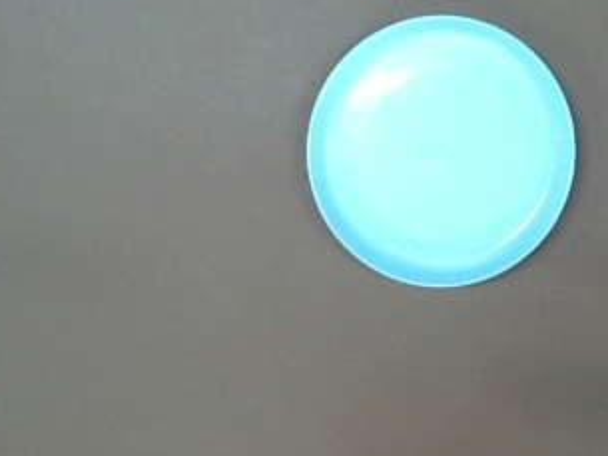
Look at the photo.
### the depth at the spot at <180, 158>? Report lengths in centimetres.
I'd say 59.2 cm.

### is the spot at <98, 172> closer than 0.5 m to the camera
No

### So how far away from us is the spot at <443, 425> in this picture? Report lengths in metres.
About 0.572 m.

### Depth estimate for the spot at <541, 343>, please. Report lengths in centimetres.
Maybe 54.8 cm.

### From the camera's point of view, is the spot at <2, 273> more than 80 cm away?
No

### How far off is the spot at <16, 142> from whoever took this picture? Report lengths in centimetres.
61.9 cm.

